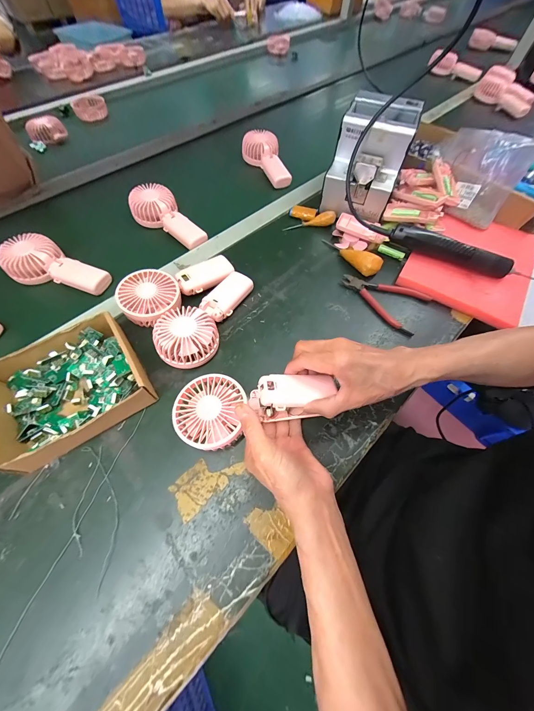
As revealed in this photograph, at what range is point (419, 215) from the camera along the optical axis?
1.565 feet

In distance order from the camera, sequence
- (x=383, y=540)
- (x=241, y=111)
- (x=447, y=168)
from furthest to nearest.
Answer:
1. (x=241, y=111)
2. (x=447, y=168)
3. (x=383, y=540)

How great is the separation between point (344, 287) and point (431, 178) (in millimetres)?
285

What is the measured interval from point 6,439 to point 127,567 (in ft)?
0.66

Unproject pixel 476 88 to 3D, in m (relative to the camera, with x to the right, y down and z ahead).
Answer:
(0.607, -0.775, 0.753)

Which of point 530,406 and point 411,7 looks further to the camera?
point 411,7

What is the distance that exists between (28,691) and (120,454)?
0.645 ft

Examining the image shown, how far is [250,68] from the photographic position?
0.93m

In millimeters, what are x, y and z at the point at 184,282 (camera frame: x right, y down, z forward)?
(-130, -115, 417)

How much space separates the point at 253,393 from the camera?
338 millimetres

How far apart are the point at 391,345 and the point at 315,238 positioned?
10.24 inches

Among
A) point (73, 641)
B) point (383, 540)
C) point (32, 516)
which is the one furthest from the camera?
point (383, 540)

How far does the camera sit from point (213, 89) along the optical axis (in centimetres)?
99.3

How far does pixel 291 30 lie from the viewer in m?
1.09

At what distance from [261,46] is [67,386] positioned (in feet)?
4.33

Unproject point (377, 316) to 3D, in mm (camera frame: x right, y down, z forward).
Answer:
(183, -63, 433)

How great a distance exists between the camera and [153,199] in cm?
50.8

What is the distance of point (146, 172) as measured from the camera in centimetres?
60.9

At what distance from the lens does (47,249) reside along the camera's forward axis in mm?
448

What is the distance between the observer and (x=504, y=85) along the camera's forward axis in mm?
731

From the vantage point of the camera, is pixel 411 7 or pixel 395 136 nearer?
pixel 395 136

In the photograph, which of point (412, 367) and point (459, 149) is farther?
point (459, 149)

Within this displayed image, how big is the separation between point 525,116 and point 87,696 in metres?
1.39
